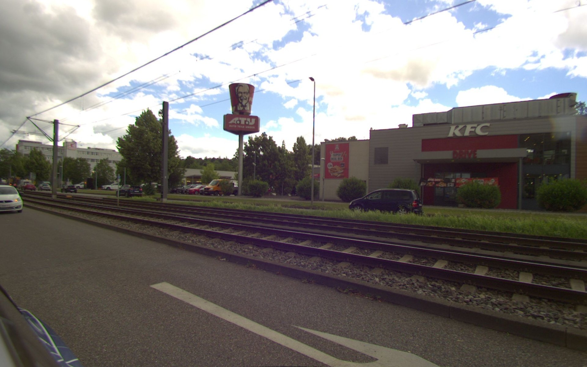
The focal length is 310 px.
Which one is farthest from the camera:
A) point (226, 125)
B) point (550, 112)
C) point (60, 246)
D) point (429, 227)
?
point (226, 125)

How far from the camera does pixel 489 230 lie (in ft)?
31.0

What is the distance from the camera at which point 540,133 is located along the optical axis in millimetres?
26251

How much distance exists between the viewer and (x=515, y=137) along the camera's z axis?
27.1 m

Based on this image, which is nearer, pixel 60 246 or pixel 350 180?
pixel 60 246

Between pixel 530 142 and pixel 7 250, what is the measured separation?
131 feet

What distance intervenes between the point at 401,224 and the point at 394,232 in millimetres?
937

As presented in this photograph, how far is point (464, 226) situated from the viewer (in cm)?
1003

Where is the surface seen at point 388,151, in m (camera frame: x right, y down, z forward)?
(10.64, -3.23, 32.74)

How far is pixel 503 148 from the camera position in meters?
27.6

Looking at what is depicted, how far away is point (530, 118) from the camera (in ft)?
86.7

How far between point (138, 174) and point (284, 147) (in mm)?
21067

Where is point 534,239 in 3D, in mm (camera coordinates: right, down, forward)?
(6861, 1547, 8508)

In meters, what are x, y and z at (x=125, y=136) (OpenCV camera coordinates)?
(-23.19, -6.31, 43.22)

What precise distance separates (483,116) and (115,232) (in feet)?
107

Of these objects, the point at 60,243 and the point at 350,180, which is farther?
the point at 350,180

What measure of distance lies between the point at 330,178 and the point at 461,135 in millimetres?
14121

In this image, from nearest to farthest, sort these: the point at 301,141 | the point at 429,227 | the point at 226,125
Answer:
the point at 429,227, the point at 226,125, the point at 301,141

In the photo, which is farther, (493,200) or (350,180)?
(350,180)

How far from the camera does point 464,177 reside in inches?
1148

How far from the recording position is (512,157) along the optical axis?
23445 mm

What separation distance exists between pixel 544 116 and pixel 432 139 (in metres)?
9.19

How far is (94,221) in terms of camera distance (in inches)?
475
